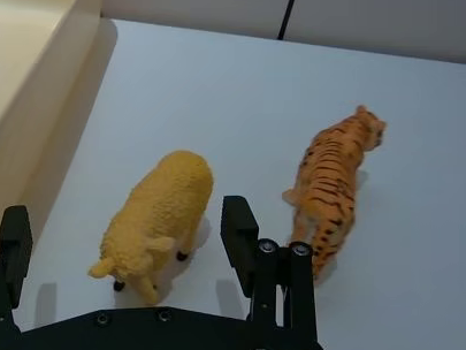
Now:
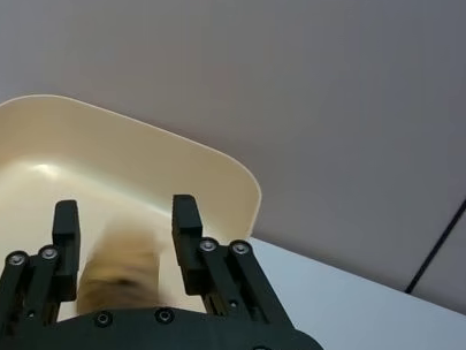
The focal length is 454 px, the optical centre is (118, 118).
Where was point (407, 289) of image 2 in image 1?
[279, 35]
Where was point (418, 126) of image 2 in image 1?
out of view
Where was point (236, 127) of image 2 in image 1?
out of view
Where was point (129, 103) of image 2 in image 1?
out of view
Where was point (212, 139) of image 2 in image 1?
out of view
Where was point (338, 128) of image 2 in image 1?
out of view
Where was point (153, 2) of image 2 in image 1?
out of view
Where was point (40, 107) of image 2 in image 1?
out of view
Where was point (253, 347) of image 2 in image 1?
on the gripper
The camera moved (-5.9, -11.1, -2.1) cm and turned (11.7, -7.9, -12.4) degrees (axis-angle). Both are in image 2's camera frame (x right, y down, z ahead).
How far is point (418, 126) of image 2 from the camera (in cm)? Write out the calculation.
In image 1: out of view, so can't triangulate
Estimated depth ≈ 34.8 cm
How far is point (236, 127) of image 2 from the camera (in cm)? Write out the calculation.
In image 1: out of view, so can't triangulate
Estimated depth ≈ 40.4 cm
